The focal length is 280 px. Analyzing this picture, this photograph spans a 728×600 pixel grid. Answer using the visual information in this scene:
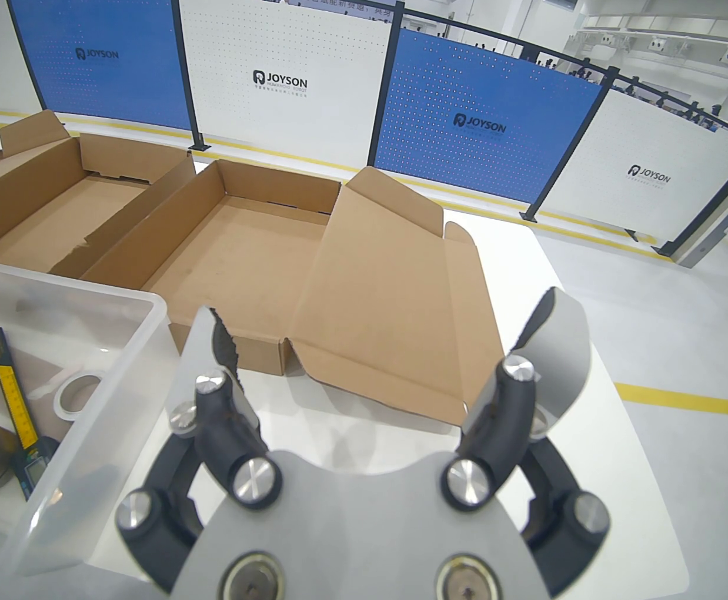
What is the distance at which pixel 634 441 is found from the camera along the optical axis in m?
0.310

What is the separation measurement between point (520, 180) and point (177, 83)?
2.825m

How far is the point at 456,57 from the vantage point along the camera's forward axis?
1.725 meters

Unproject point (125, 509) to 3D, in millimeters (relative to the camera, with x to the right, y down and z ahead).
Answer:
(-56, 49, 61)

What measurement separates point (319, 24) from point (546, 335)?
246.0 centimetres

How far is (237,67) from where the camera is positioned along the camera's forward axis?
192.9 centimetres

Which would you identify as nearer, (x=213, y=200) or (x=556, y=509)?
(x=556, y=509)

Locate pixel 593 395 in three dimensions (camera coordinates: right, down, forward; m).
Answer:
(0.291, 0.122, 0.344)

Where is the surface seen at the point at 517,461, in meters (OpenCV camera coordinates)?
(0.037, 0.039, 0.066)

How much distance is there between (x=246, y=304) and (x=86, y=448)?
0.208 meters

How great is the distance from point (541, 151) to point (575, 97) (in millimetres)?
390

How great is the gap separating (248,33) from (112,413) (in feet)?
8.392

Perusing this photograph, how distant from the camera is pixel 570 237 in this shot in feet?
7.285

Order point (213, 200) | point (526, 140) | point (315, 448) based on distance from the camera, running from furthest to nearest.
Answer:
1. point (526, 140)
2. point (213, 200)
3. point (315, 448)

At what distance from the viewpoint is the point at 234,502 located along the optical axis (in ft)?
0.184

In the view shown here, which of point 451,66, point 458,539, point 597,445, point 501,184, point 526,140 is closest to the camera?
point 458,539

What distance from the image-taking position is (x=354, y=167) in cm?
236.9

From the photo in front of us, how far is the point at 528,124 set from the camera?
193.4 centimetres

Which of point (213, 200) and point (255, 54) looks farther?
point (255, 54)

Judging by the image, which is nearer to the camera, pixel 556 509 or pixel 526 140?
pixel 556 509

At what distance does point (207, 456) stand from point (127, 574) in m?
0.235

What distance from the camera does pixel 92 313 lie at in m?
0.245

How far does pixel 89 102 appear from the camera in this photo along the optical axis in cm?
217.2
